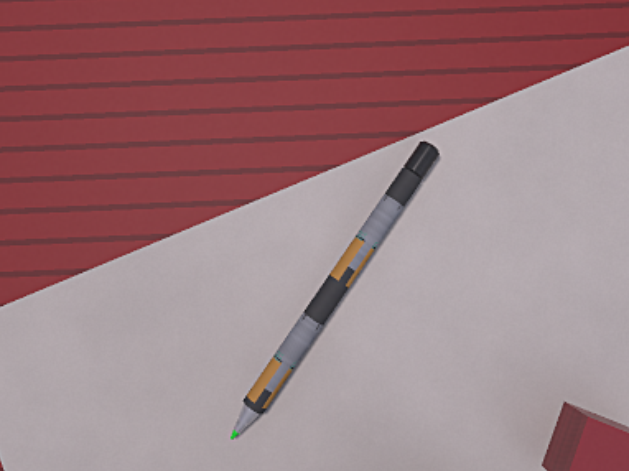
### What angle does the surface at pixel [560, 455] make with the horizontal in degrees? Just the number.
90

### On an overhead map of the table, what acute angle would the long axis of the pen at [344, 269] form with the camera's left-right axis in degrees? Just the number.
55

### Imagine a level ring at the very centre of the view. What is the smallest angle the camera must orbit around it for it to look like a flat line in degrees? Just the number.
86

